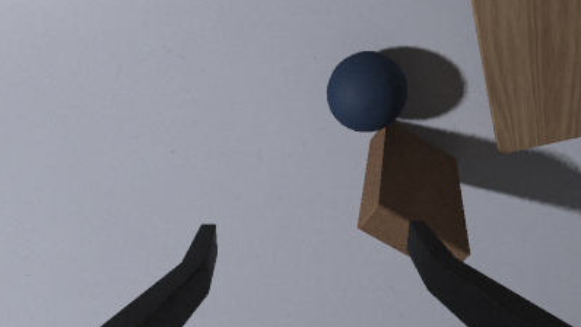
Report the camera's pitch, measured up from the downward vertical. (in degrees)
33
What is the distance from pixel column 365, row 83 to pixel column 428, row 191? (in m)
0.059
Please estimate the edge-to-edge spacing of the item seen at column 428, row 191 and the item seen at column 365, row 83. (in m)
0.005
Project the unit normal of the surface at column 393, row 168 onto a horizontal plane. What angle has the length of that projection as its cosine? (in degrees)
0
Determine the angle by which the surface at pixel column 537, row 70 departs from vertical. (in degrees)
68
